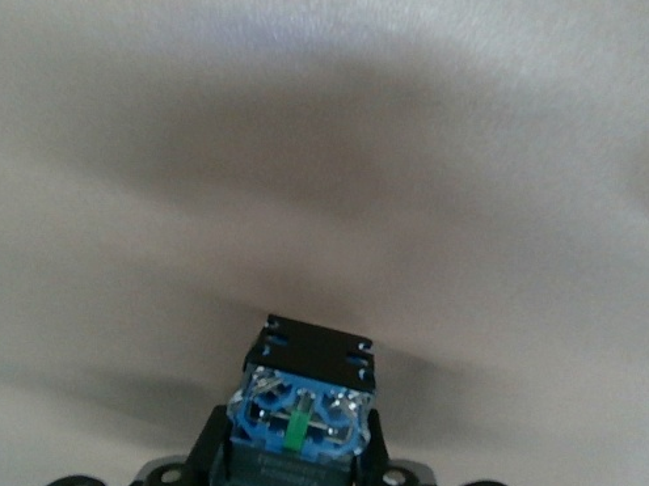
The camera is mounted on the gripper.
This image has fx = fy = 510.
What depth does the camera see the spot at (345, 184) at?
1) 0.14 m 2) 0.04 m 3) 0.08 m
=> 1
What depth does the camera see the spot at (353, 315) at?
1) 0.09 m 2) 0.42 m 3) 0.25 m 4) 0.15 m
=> 4
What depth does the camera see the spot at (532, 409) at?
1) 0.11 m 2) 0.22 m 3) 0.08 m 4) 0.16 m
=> 4
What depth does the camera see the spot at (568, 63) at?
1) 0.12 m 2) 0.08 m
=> 1
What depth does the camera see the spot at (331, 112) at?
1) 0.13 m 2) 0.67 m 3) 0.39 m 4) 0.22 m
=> 1
